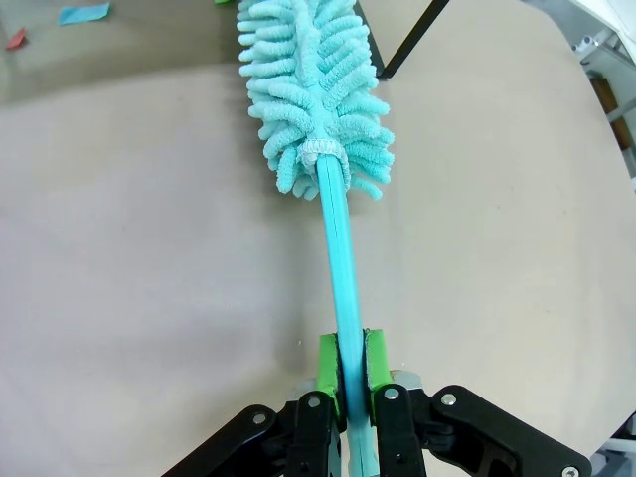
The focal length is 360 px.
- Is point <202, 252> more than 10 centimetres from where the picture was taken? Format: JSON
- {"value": true}
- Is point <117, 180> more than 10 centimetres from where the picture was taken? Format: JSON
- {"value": true}
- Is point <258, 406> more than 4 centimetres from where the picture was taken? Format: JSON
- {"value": true}
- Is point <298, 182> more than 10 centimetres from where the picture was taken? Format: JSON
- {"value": true}
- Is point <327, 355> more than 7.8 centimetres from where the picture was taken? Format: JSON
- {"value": true}
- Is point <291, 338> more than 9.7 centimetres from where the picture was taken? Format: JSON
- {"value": true}
